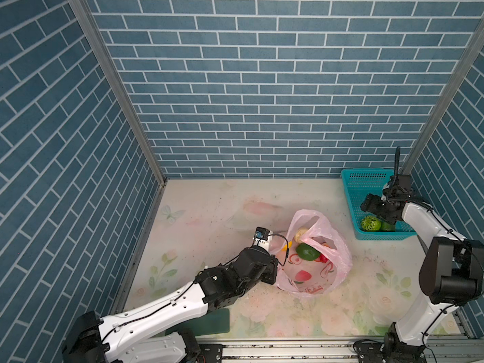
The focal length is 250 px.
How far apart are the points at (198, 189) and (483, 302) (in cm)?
116.5
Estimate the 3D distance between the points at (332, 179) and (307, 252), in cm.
48.6
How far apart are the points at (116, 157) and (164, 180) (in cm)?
35.0
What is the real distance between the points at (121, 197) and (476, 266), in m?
1.083
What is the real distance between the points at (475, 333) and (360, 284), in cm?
39.4
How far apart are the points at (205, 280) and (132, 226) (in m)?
0.651
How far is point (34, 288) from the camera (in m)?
0.595
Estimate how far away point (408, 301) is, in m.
0.869
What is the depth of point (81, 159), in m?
0.742
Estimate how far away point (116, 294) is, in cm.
91.9
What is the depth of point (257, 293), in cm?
88.5
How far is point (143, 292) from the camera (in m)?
0.885
